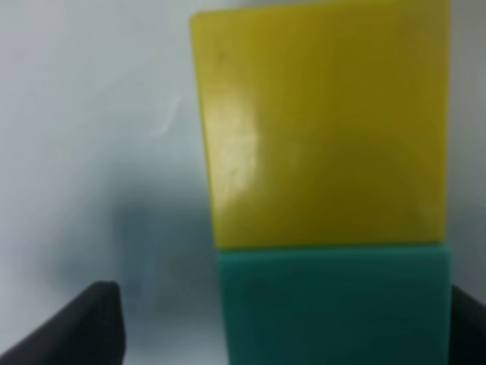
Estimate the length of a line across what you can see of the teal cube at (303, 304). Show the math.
Physical size ~ 4.4 cm
Edges: (222, 304), (450, 304)
Size in the image = 450 - 222 = 228 px
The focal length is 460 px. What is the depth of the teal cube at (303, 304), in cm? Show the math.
Distance from the camera = focal length * physical size / size in the image = 460 * 4.4 / 228 = 8.9 cm
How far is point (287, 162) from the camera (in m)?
0.09
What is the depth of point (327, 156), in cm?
8.5
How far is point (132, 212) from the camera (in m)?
0.12
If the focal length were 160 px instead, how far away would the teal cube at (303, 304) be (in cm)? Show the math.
Distance from the camera = focal length * physical size / size in the image = 160 * 4.4 / 228 = 3.1 cm
